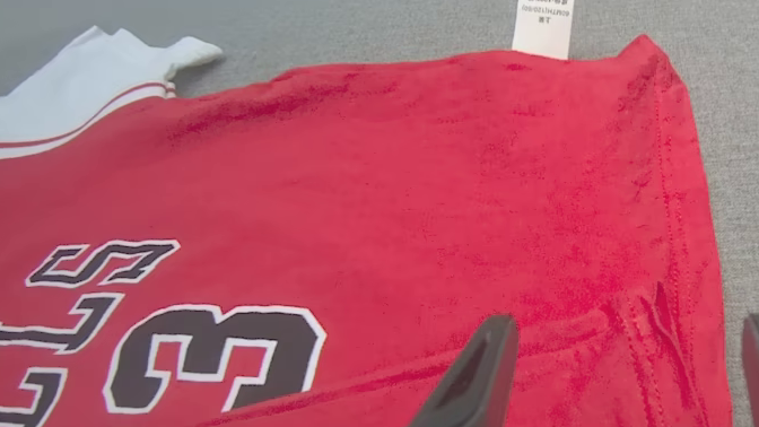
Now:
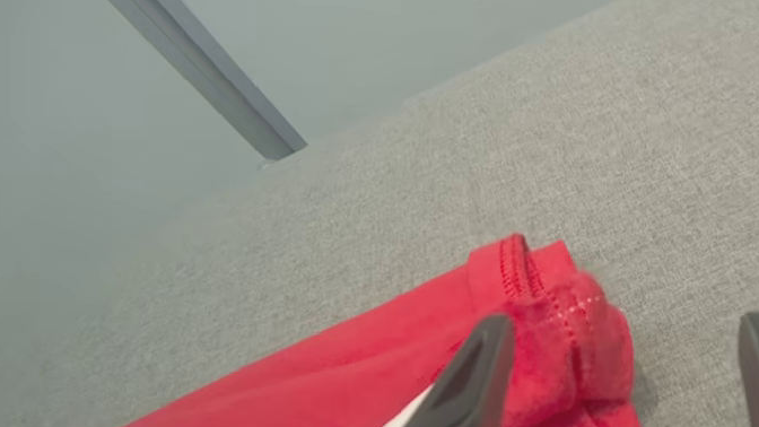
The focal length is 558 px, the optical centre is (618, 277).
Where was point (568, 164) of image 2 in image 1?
[726, 66]
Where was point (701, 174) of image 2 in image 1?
out of view
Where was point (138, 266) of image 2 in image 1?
[307, 19]
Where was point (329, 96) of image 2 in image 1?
out of view
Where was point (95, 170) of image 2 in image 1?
out of view
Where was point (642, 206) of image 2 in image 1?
out of view
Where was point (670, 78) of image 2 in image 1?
out of view
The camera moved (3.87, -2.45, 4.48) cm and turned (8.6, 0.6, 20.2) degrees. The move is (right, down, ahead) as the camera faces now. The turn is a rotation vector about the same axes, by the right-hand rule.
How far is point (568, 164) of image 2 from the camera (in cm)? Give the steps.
Same point in image 1: (726, 66)
Lens distortion: small
Corrected for the turn = (726, 66) rotated by (-8.6, -0.6, -20.2) degrees = (654, 134)
Parallax in x = 654 - 568 = 86 px
Pixels from centre = 654 - 618 = 36 px
Depth = (focal length * move right - pixels from centre * move ahead) / parallax = (558 * 3.87 - 36 * 4.48) / 86 = (2159.46 - 161.28) / 86 = 1998.18 / 86 = 23.2 cm
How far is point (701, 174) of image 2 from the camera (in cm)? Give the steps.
Same point in image 1: out of view, so can't triangulate
Depth by eye ≈ 20.8 cm
